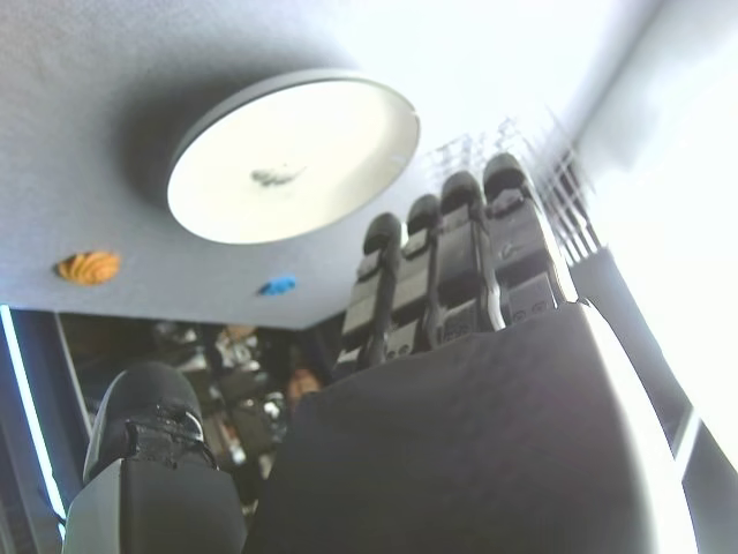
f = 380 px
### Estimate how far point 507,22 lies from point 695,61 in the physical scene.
~222 millimetres

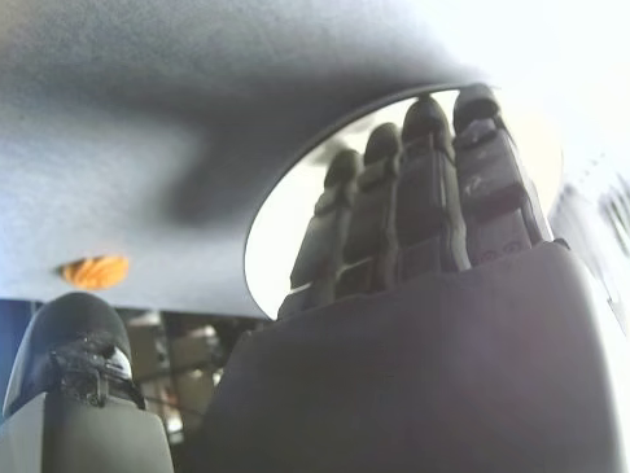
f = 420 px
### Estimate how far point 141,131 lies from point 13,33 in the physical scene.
~61 millimetres

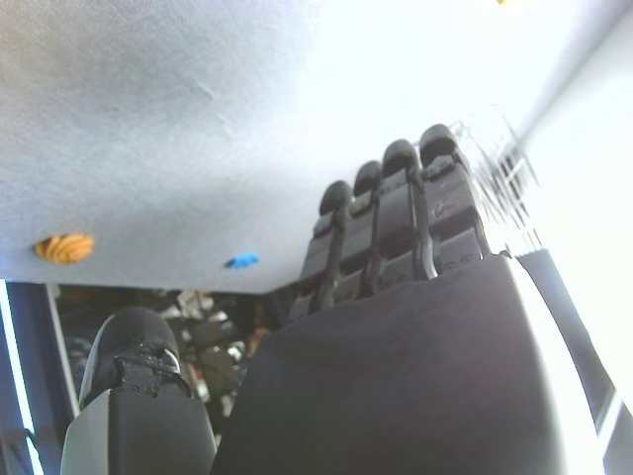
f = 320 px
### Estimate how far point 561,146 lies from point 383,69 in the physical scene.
~370 millimetres

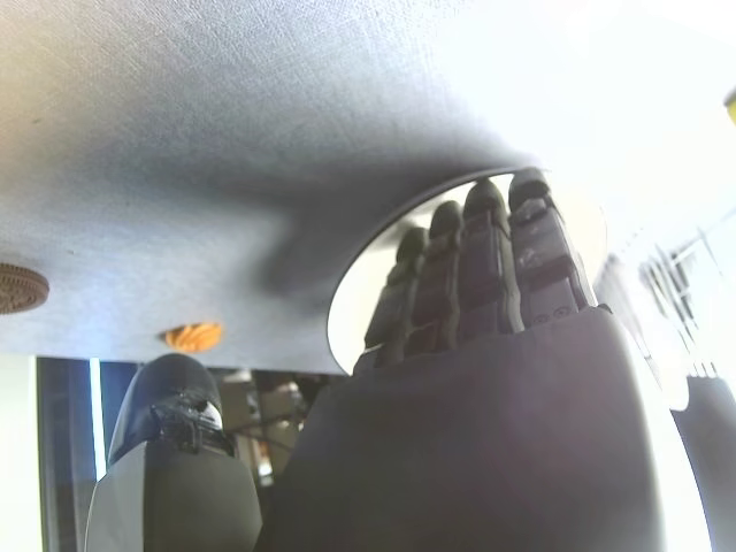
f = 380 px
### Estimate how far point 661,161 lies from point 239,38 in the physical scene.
~261 millimetres

